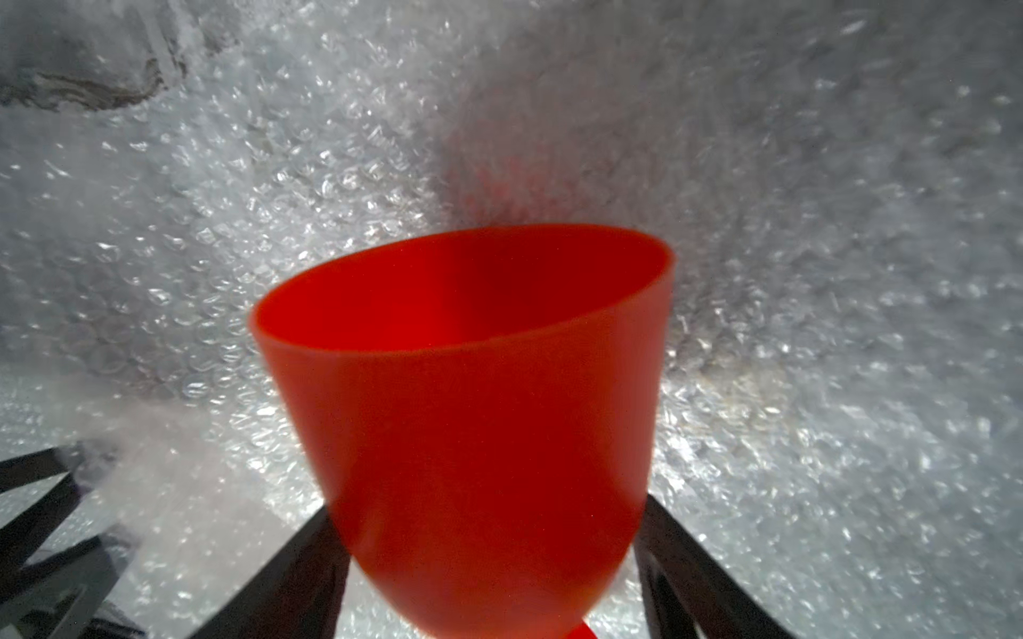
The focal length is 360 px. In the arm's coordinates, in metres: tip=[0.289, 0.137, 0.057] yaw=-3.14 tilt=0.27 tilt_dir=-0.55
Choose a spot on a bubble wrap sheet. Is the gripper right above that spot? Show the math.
Bubble wrap sheet: pixel (804, 136)
Spot straight below the gripper: (532, 411)
Offset right in the picture ≈ 0.069 m
Offset up in the picture ≈ 0.090 m
Picture right, in the arm's axes = (cos(yaw), sin(yaw)) = (cos(-3.14), sin(-3.14)) = (-1.000, -0.002)
Picture up, in the arm's axes = (-sin(yaw), cos(yaw)) = (0.002, -1.000)
Move = offset right × picture right + offset up × picture up = 0.069 × (-1.000, -0.002) + 0.090 × (0.002, -1.000) = (-0.069, -0.090) m
Goal = tip + move = (0.289, 0.137) + (-0.069, -0.090) = (0.220, 0.047) m
Length of the move = √((-0.069)² + (-0.090)²) = 0.113 m
Lined up (within 0.02 m)? 0.113 ≥ 0.02, so no
